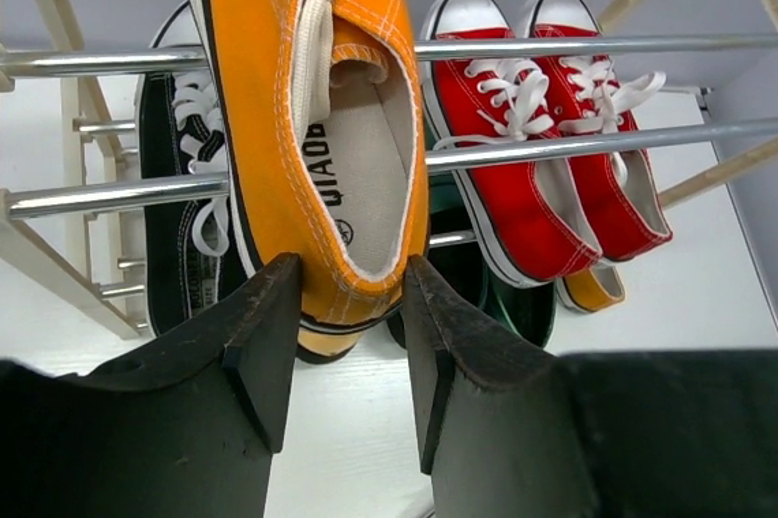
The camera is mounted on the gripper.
After a 180-degree roll of the camera about its lens axis, is the red shoe near (537, 237) pictured to the left or right of the orange shoe near (300, 6)?
Left.
Suppose the orange shoe near (300, 6) were placed in the red shoe near (537, 237)'s spot. Would it appear smaller in the camera image than it does now?
Yes.
If you extend the line from the red shoe near (537, 237) through the orange shoe near (300, 6) beyond the orange shoe near (300, 6), does it keep heading left or right horizontally?
Left.
